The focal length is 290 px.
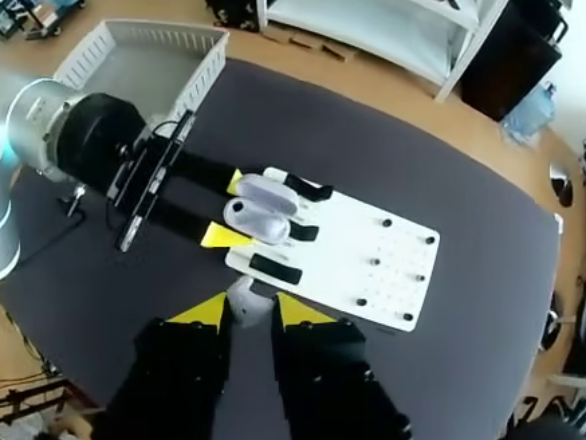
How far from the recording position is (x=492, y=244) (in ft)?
1.39

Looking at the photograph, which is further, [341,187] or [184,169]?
[341,187]

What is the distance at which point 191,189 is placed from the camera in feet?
1.34

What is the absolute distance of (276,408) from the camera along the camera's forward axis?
13.55 inches

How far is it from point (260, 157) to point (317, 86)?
0.18 meters

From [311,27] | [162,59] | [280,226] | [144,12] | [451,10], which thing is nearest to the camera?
[280,226]

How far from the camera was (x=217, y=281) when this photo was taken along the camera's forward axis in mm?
381

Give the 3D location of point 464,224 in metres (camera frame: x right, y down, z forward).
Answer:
(0.299, 0.014, 0.428)

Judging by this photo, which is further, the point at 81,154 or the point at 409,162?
the point at 409,162

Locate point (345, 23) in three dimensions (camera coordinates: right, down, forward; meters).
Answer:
(0.328, -1.085, 1.296)

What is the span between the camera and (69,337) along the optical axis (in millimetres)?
331

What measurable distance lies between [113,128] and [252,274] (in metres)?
0.27

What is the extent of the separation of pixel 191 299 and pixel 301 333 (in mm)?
330

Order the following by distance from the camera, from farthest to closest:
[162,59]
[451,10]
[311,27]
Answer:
[311,27] → [451,10] → [162,59]

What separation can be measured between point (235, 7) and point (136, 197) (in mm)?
1642

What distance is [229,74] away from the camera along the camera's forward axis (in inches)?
18.40

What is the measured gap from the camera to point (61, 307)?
34.1 centimetres

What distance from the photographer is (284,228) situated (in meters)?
0.20

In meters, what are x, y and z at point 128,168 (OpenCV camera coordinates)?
(-0.129, -0.039, 0.194)

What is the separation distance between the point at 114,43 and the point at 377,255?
2.331 feet

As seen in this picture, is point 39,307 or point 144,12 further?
point 144,12

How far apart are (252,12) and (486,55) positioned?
138.9 centimetres

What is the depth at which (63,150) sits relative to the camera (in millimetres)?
139
